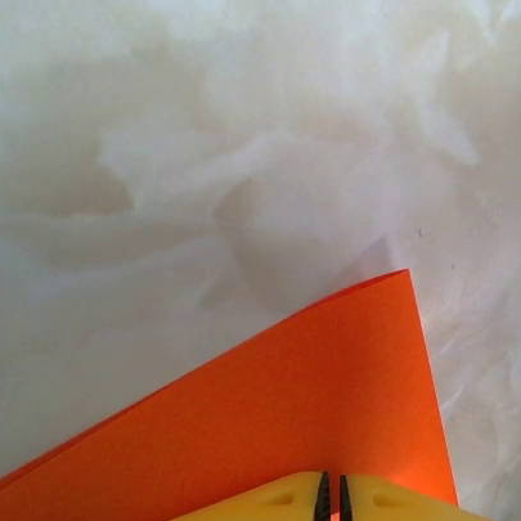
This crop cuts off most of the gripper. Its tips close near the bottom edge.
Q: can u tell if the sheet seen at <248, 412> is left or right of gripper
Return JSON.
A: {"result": "left"}
